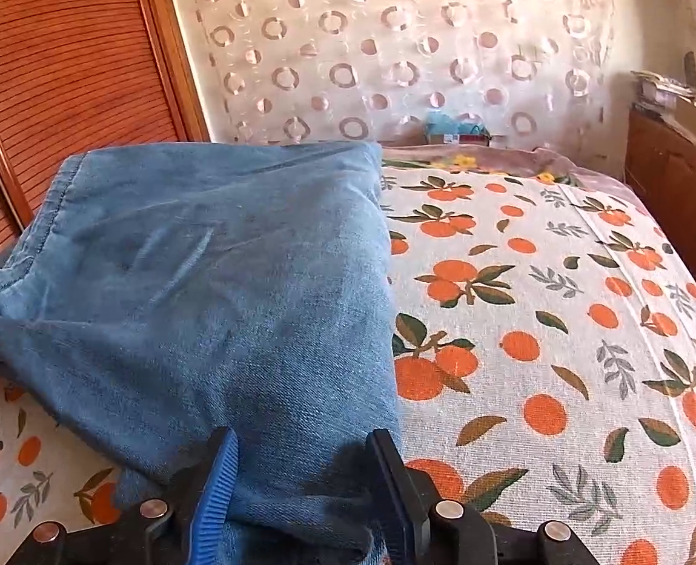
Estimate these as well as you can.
So which is further, the spot at pixel [249, 132] or the spot at pixel [498, 287]?
A: the spot at pixel [249, 132] B: the spot at pixel [498, 287]
A

So which is further, the spot at pixel [174, 85] or the spot at pixel [471, 336]?
A: the spot at pixel [471, 336] B: the spot at pixel [174, 85]
B

So which is further, the spot at pixel [536, 272] or the spot at pixel [315, 390]?
A: the spot at pixel [315, 390] B: the spot at pixel [536, 272]
B

I'd like the distance from the camera to the spot at pixel [421, 94].
A: 364 centimeters B: 177 centimeters
B

The spot at pixel [498, 287] and the spot at pixel [174, 85]: distance?
A: 263 centimeters B: 130 centimeters
B

